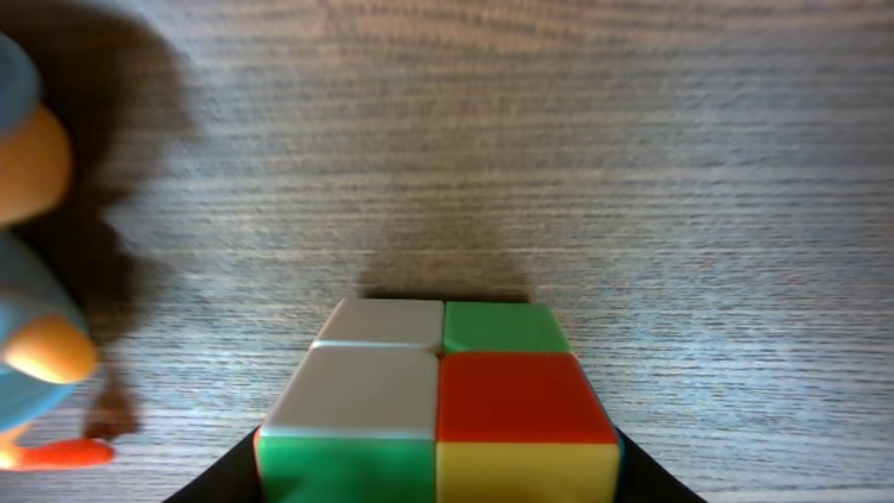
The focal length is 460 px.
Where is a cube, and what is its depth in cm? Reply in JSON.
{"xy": [485, 327], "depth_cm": 9.2}
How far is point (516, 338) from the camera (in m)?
0.087
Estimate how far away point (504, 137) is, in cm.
9.9
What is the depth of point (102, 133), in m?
0.101
